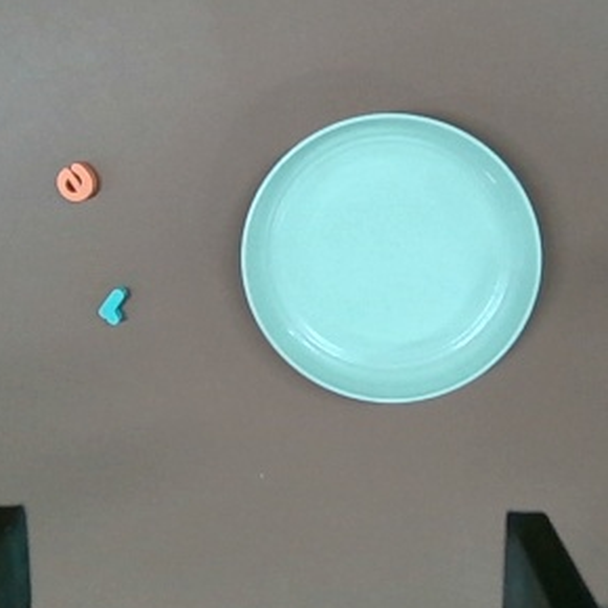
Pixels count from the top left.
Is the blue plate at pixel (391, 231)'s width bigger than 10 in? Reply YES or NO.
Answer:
NO
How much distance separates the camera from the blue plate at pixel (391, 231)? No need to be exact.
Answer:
~56 cm
